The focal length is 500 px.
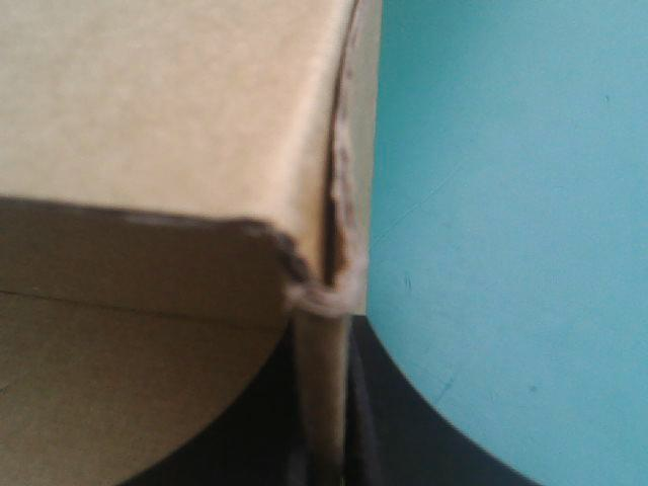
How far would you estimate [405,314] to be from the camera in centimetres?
25.0

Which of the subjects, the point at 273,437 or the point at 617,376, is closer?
the point at 273,437

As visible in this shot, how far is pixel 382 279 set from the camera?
25.9 centimetres

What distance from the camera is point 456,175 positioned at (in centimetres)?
28.0

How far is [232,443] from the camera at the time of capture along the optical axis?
0.225 ft

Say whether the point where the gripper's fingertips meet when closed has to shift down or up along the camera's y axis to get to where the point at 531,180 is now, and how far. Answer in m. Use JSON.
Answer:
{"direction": "up", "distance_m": 0.053}

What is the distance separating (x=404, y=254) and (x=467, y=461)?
200mm

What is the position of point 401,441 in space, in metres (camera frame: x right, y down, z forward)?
(0.011, 0.031, 0.070)

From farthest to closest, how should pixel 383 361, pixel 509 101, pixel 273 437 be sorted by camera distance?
1. pixel 509 101
2. pixel 383 361
3. pixel 273 437

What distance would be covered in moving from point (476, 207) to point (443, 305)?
5.8 centimetres

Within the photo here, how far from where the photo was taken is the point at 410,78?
314mm

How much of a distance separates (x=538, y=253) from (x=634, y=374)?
0.218 feet

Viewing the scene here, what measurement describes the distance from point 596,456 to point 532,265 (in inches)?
3.41

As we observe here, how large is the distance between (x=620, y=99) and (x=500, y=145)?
72 millimetres

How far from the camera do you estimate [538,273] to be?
0.25 meters

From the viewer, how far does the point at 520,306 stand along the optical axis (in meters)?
0.24

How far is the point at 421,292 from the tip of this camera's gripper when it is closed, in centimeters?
14.0

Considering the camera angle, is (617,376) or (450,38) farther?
(450,38)

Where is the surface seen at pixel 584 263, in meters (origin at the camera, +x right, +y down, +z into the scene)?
(0.129, 0.022, 0.248)

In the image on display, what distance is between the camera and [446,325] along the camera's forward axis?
24.5 cm

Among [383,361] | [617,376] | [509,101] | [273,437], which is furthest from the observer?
[509,101]

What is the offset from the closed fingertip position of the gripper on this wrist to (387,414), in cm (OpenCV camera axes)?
(0.9, -0.2, -4.5)

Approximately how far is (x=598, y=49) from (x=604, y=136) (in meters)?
0.06

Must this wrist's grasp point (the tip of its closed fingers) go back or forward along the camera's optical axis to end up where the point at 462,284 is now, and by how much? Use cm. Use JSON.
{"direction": "forward", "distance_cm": 13.0}

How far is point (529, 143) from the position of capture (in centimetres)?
28.2

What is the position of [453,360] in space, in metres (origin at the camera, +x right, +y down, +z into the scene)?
(0.062, 0.067, 0.238)

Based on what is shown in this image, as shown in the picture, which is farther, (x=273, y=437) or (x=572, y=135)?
(x=572, y=135)
